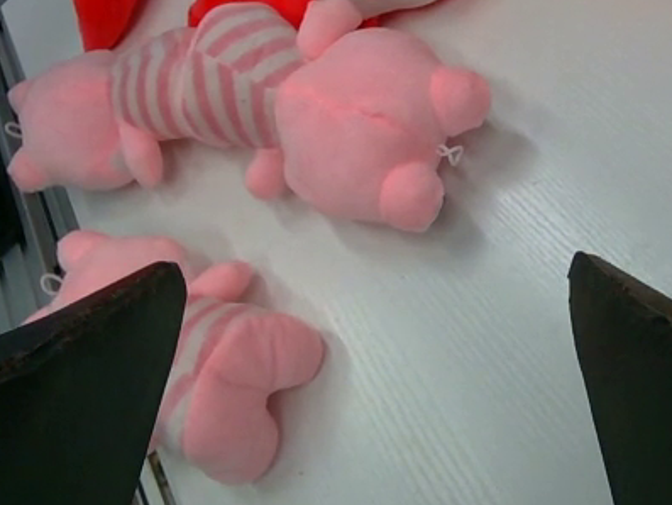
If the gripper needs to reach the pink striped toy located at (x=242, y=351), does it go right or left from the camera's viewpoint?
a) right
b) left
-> b)
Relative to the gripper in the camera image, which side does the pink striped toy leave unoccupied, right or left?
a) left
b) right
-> b)
